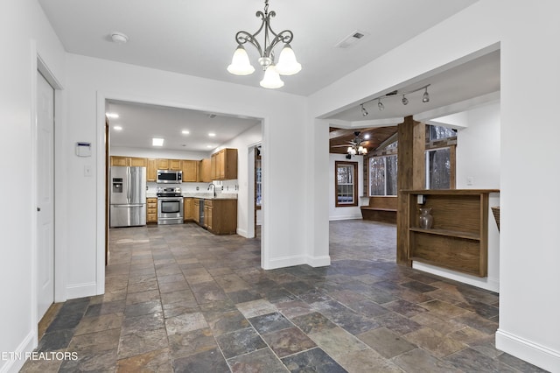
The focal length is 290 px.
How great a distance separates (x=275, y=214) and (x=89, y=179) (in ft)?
7.37

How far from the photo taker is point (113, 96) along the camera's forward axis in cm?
312

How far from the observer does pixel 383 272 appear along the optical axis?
12.7ft

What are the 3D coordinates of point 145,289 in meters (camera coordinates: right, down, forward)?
(-1.50, 1.15, 3.22)

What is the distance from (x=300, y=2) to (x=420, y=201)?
324 cm

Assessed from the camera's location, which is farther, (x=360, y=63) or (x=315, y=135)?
(x=315, y=135)

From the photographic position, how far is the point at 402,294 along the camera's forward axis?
3.07 m

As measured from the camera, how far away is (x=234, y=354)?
1949 mm

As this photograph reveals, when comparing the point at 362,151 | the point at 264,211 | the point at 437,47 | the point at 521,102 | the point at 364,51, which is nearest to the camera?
the point at 521,102

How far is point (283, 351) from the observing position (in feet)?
6.49

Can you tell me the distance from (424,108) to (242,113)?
8.90 feet

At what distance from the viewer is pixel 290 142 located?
4195mm

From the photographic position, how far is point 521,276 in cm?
189

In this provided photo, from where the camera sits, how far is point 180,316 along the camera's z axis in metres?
2.53

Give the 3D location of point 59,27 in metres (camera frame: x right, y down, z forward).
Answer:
(-1.89, -1.36, 2.47)

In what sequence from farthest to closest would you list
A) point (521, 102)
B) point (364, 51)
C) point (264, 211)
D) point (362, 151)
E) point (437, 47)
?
1. point (362, 151)
2. point (264, 211)
3. point (364, 51)
4. point (437, 47)
5. point (521, 102)

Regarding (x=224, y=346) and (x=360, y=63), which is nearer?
(x=224, y=346)

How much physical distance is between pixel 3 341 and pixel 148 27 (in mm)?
2416

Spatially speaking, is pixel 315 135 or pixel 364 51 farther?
pixel 315 135

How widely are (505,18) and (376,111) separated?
2622 mm

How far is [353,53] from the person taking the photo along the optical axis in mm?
2941

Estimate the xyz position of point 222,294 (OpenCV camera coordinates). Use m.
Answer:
(-0.61, 1.14, 3.05)

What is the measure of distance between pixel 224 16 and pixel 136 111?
3.38 metres
